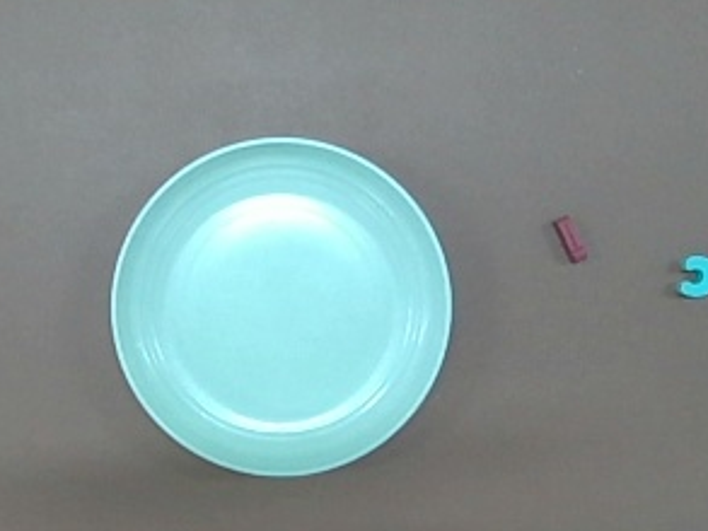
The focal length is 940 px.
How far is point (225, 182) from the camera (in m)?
0.546
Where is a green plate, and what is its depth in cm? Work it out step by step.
Location: (283, 288)
Edge pixels: (112, 306), (450, 306)
Span in pixels = 450 − 112 = 338 px
Physical span ≈ 19.7 cm
Distance = focal length × physical span ÷ span in pixels = 940 × 19.7 ÷ 338 = 54.8 cm
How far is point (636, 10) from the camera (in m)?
0.542
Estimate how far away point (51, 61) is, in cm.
54.7
